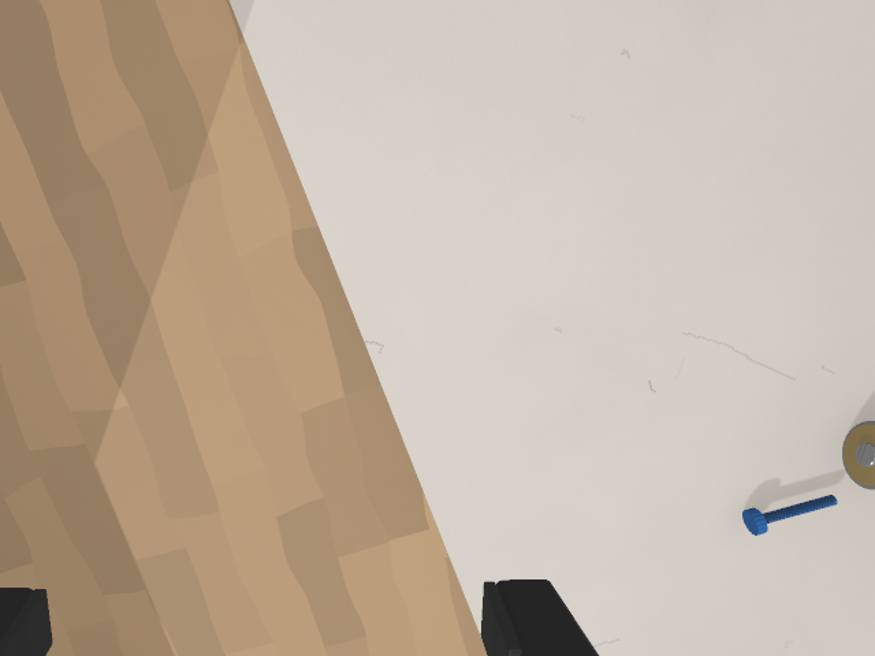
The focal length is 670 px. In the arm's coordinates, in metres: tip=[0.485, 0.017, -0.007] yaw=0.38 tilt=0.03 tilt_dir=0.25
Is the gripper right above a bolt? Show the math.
Bolt: pixel (760, 520)
Spot straight below the gripper: (282, 429)
Gap right in the picture: about 0.131 m
Gap up in the picture: about -0.028 m
Picture right, in the arm's axes = (cos(yaw), sin(yaw)) = (cos(0.38), sin(0.38)) = (0.929, 0.371)
Picture up, in the arm's axes = (-sin(yaw), cos(yaw)) = (-0.371, 0.929)
Move = gap right * picture right + gap up * picture up = 0.131 * (0.929, 0.371) + (-0.028) * (-0.371, 0.929) = (0.132, 0.023) m
New position = tip + move = (0.485, 0.017) + (0.132, 0.023) = (0.617, 0.040) m
Length of the move = sqrt(0.132^2 + 0.023^2) = 0.134 m
Lined up (within 0.02 m)? 0.134 >= 0.02, so no
